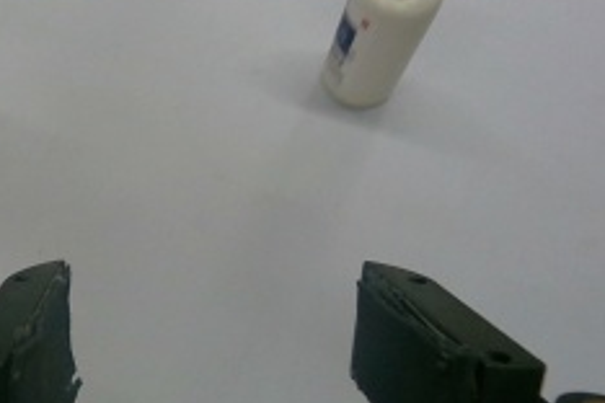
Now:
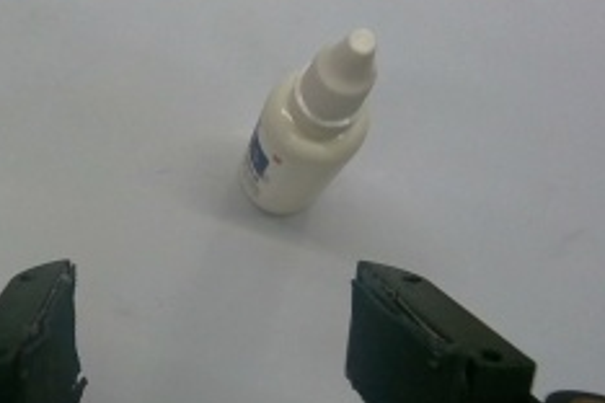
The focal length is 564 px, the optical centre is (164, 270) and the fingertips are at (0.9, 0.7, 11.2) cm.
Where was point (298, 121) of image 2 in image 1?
out of view
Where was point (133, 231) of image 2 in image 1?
[228, 116]
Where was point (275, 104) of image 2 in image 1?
out of view
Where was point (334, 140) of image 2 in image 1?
out of view
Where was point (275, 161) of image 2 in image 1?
[363, 27]
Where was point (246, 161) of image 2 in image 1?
[331, 53]
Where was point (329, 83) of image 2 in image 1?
out of view
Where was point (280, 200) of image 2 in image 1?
[362, 85]
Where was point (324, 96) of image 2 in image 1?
out of view
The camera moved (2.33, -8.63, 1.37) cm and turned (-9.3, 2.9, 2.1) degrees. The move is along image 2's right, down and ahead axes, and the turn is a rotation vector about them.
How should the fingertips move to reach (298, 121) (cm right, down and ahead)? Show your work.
Same point in image 1: out of view, so can't triangulate
Estimated depth ≈ 15.6 cm
Right of the camera = (x − centre x) × depth / focal length = (298 − 164) × 15.6 / 564 = 3.7 cm
Down from the camera = (y − centre y) × depth / focal length = (121 − 270) × 15.6 / 564 = -4.1 cm
Offset = (right, down, depth) − fingertips = (3.7, -4.1, 15.6) − (0.9, 0.7, 11.2) = (2.8, -4.8, 4.4) cm
Between the fingers? no
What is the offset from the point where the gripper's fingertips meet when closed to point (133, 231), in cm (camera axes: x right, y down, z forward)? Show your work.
Same point in image 1: (228, 116)
Lens distortion: small
Corrected for the turn = (228, 116) rotated by (9.3, -2.9, -2.1) degrees = (194, 11)
Parallax in y = 11 − 231 = -220 px
Pixels from centre = 11 − 270 = -259 px
Depth = (focal length × move down − pixels from centre × move ahead) / parallax = (564 × (-8.63) − (-259) × 1.37) / (-220) = (-4867.32 − (-354.83)) / (-220) = -4512.49 / (-220) = 20.5 cm
Right of the camera = (x − centre x) × depth / focal length = (133 − 164) × 20.5 / 564 = -1.1 cm
Down from the camera = (y − centre y) × depth / focal length = (231 − 270) × 20.5 / 564 = -1.4 cm
Offset = (right, down, depth) − fingertips = (-1.1, -1.4, 20.5) − (0.9, 0.7, 11.2) = (-2.0, -2.1, 9.3) cm
Between the fingers? no
